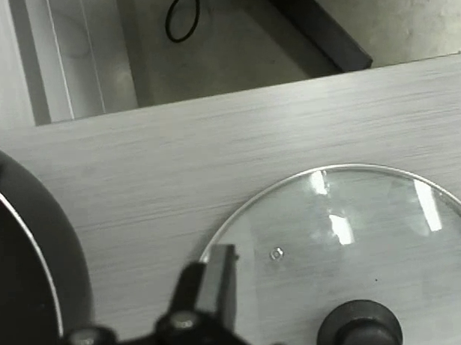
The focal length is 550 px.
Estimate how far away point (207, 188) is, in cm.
38.9
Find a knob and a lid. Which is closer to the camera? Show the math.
Knob: pixel (360, 334), depth ≈ 34.9 cm
Lid: pixel (354, 238), depth ≈ 40.1 cm
Depths: 34.9 < 40.1
Closer: knob
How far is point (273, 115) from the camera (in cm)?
38.7
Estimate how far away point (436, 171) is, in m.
0.403
